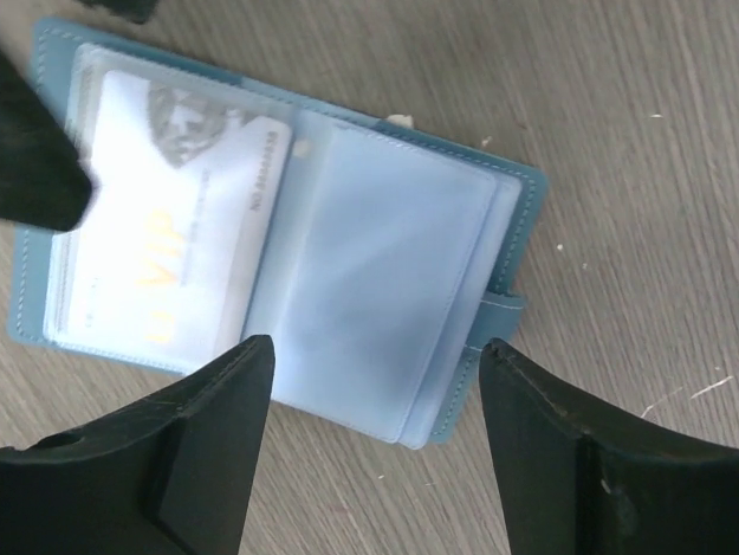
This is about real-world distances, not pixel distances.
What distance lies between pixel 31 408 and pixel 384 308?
0.458 feet

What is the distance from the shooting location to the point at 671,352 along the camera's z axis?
0.611ft

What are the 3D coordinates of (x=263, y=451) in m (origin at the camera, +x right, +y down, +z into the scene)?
(-0.041, 0.067, 0.197)

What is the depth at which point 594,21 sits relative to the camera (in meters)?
0.154

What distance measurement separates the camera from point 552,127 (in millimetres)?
163

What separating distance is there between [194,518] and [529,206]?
0.130 meters

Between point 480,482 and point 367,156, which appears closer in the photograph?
point 367,156

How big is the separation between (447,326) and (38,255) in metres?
0.132

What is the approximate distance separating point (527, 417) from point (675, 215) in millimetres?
114

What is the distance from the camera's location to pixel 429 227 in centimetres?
15.4

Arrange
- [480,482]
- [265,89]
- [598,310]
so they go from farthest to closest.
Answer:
[480,482]
[598,310]
[265,89]

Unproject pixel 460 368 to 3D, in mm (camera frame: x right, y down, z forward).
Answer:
(31, 31, 174)

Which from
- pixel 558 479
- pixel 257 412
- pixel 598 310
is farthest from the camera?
pixel 598 310

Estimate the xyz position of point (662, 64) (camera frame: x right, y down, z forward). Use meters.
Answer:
(0.092, -0.067, 0.157)

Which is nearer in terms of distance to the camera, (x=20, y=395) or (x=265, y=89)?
(x=265, y=89)

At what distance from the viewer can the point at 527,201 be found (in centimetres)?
16.5

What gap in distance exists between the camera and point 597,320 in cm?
18.2

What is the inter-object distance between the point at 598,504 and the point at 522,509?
0.040 m

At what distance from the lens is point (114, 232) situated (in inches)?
6.34

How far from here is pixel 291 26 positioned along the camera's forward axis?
15.4cm

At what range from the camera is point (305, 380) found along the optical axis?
6.70 inches

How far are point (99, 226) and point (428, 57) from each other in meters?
0.114

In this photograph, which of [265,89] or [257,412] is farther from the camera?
[265,89]
